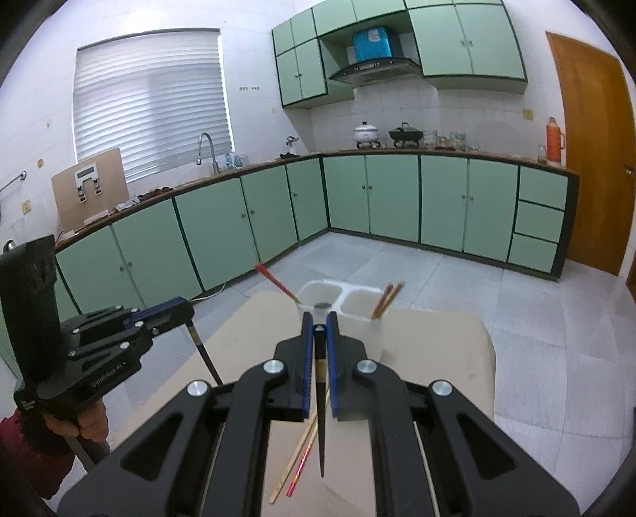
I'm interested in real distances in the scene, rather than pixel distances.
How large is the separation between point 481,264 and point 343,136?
189.5 cm

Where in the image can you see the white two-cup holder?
(341, 314)

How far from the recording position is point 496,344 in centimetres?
88.5

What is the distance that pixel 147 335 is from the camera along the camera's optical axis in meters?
0.13

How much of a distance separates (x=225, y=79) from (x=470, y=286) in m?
2.61

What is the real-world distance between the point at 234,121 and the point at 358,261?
1.69m

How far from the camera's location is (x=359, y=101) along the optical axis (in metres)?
2.09

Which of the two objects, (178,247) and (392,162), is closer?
(178,247)

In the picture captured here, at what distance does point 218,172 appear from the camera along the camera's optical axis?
1825mm

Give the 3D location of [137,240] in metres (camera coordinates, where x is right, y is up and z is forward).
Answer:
(-1.065, 0.119, 1.137)

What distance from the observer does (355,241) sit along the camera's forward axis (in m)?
2.13

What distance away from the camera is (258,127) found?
210.0 cm

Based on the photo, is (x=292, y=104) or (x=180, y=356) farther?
(x=292, y=104)

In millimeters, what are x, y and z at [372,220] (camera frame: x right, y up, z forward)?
(455, 341, 2041)

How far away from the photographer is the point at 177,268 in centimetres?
137.3

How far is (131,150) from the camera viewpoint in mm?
1310

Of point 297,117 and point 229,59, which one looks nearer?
point 229,59

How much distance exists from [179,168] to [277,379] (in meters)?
2.10

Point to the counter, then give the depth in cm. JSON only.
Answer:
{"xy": [445, 350], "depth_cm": 38.6}
